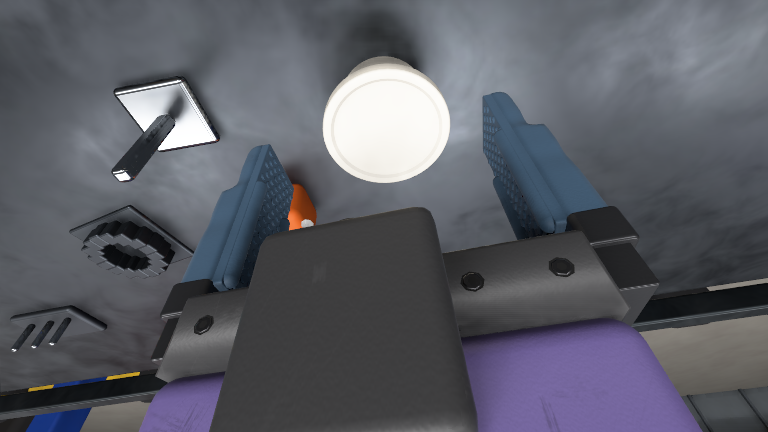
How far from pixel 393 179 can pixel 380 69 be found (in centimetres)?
7.7

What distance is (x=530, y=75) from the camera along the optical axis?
238mm

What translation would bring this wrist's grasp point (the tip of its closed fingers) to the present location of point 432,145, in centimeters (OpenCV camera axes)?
(3.4, -1.4, 6.4)

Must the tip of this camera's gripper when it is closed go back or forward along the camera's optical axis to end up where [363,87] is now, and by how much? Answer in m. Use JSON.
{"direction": "forward", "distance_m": 0.034}

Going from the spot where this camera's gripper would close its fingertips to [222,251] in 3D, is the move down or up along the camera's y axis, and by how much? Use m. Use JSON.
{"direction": "down", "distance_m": 0.044}

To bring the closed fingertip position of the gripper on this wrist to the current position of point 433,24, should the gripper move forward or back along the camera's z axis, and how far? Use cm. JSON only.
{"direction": "forward", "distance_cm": 5.7}

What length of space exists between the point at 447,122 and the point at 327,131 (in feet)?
0.24

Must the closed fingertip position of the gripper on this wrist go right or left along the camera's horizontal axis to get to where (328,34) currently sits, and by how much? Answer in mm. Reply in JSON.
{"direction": "left", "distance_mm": 33}

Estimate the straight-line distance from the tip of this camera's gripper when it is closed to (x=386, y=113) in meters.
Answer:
0.06

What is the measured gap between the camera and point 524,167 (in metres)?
0.10

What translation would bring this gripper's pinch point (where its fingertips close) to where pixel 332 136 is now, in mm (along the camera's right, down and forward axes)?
(-30, -18, 54)

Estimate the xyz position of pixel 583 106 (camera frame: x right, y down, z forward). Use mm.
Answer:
(155, -85, 258)

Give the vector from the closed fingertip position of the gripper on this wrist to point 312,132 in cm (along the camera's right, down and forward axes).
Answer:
(-5.4, -3.3, 10.7)

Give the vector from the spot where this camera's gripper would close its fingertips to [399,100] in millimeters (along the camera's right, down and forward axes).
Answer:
(11, -36, 41)

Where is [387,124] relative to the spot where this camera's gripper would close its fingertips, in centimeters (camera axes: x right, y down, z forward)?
(0.4, -2.4, 5.2)

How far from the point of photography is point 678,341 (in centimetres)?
275.8

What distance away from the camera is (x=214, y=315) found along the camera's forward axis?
0.08 meters

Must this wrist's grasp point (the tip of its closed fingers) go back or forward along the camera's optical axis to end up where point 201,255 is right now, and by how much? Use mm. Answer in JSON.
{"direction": "back", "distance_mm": 48}

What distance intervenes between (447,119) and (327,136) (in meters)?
0.07

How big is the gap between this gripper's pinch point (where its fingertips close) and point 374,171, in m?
0.08
